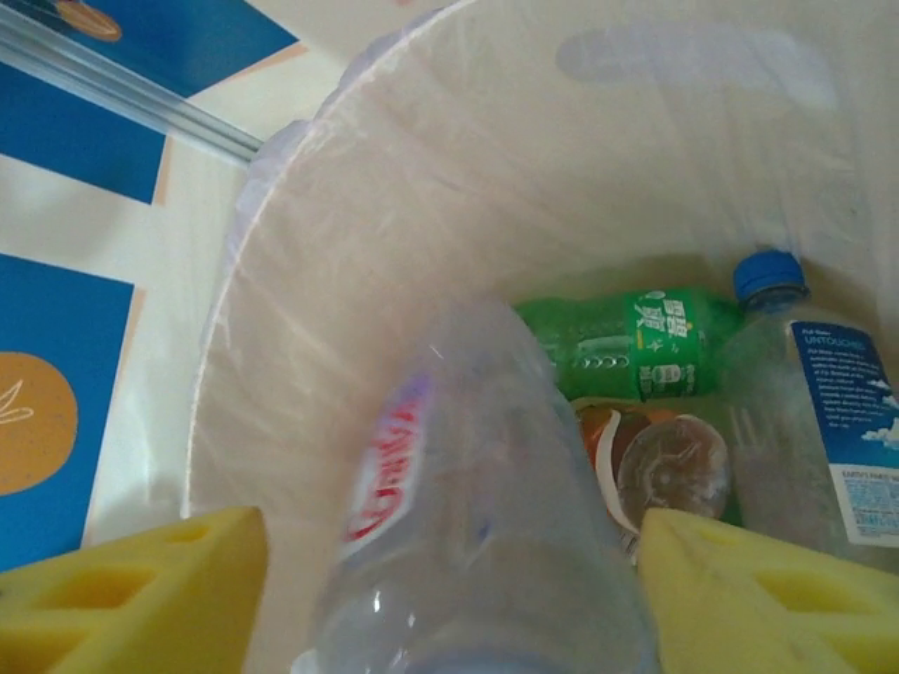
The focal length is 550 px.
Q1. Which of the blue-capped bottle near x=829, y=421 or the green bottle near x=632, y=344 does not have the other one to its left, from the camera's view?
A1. the green bottle

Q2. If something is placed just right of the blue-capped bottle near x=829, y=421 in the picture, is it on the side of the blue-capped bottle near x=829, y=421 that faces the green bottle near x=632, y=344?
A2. no

